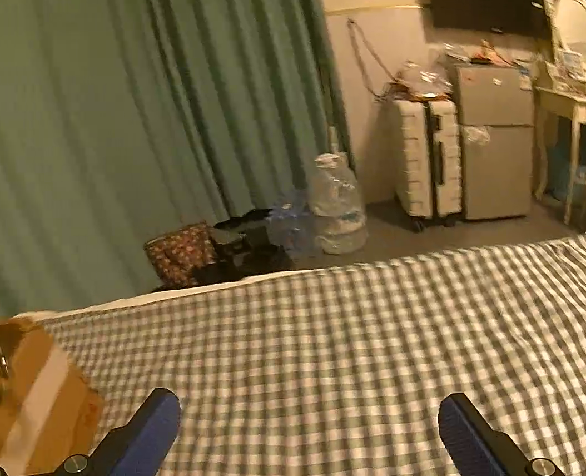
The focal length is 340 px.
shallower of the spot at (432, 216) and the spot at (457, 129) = The spot at (457, 129)
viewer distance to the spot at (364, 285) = 0.42 metres
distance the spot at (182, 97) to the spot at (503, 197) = 1.81 metres
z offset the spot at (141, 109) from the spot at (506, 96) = 0.28 metres
